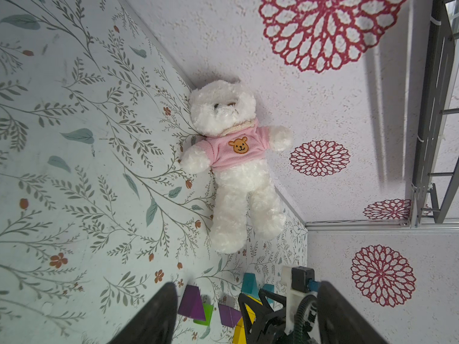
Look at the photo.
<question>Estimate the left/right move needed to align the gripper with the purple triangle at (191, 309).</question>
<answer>9.2 cm left</answer>
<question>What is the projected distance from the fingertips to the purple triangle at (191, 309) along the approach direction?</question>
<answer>13.1 cm</answer>
